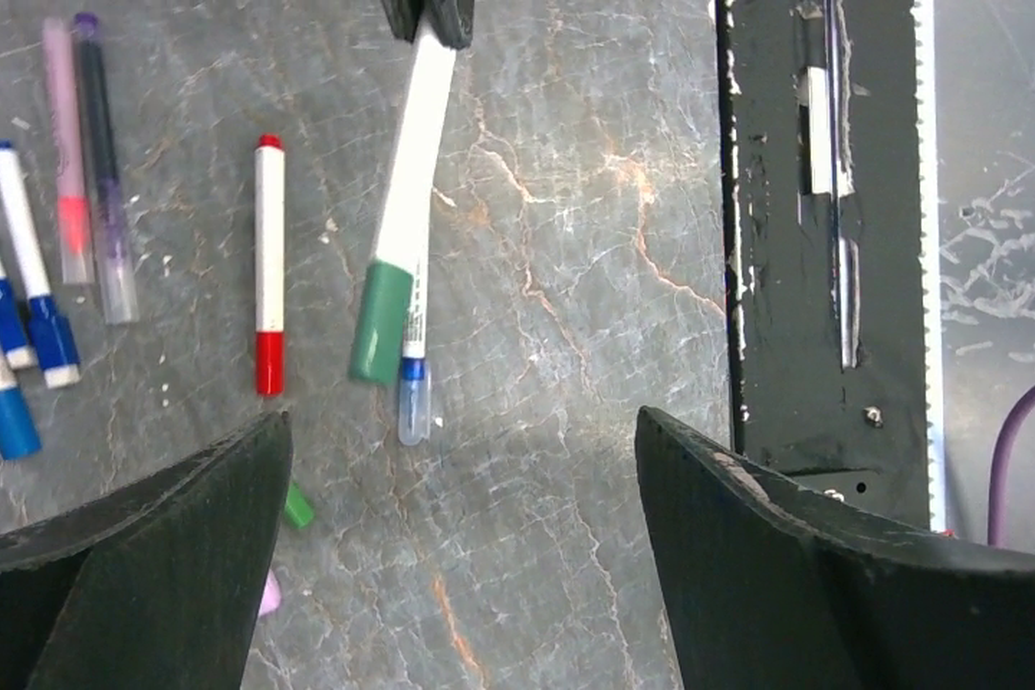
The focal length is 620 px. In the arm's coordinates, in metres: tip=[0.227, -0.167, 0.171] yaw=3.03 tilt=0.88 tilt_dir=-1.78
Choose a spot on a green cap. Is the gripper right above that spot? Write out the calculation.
Green cap: pixel (390, 281)
Going straight down, the gripper lands at: (430, 381)
Gap right in the picture ≈ -0.017 m
Gap up in the picture ≈ 0.034 m
Picture right, in the arm's axes = (cos(yaw), sin(yaw)) = (cos(3.03), sin(3.03)) = (-0.994, 0.111)
Picture up, in the arm's axes = (-sin(yaw), cos(yaw)) = (-0.111, -0.994)
Move = gap right × picture right + gap up × picture up = -0.017 × (-0.994, 0.111) + 0.034 × (-0.111, -0.994) = (0.013, -0.036) m
New position = tip + move = (0.227, -0.167) + (0.013, -0.036) = (0.240, -0.203) m
Length of the move = √(0.013² + (-0.036)²) = 0.038 m
Lined up (within 0.02 m)? 0.038 ≥ 0.02, so no
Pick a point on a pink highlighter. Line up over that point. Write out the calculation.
Pink highlighter: pixel (55, 32)
Going straight down, the gripper lands at: (430, 381)
Gap right in the picture ≈ -0.170 m
Gap up in the picture ≈ 0.162 m
Picture right, in the arm's axes = (cos(yaw), sin(yaw)) = (cos(3.03), sin(3.03)) = (-0.994, 0.111)
Picture up, in the arm's axes = (-sin(yaw), cos(yaw)) = (-0.111, -0.994)
Move = gap right × picture right + gap up × picture up = -0.170 × (-0.994, 0.111) + 0.162 × (-0.111, -0.994) = (0.151, -0.180) m
New position = tip + move = (0.227, -0.167) + (0.151, -0.180) = (0.378, -0.347) m
Length of the move = √(0.151² + (-0.180)²) = 0.235 m
Lined up to begin with (within 0.02 m)? 0.235 ≥ 0.02, so no
